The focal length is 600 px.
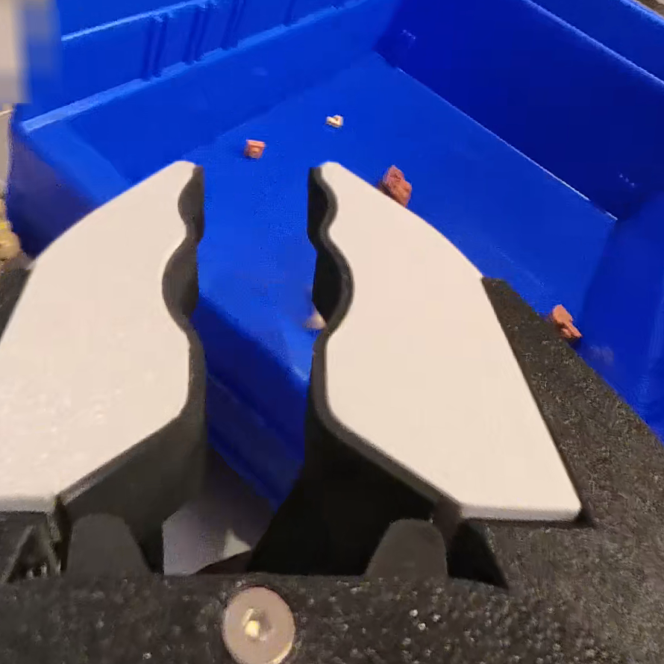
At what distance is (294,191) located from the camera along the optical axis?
273 mm

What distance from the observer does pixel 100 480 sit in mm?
67

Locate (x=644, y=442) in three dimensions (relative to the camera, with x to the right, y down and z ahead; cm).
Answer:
(3.6, 1.1, 8.0)

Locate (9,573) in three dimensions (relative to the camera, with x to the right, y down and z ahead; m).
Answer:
(-0.031, 0.022, 0.059)

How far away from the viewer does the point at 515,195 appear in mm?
350

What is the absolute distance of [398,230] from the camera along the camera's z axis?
10.6cm

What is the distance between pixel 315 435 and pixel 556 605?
0.029 metres

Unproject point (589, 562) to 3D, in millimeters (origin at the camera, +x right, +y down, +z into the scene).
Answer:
(24, 21, 69)

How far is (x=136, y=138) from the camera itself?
214mm

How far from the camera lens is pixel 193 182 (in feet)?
0.366

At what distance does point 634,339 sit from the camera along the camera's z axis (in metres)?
0.251

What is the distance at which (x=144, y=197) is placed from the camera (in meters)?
0.105

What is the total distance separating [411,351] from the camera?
86mm
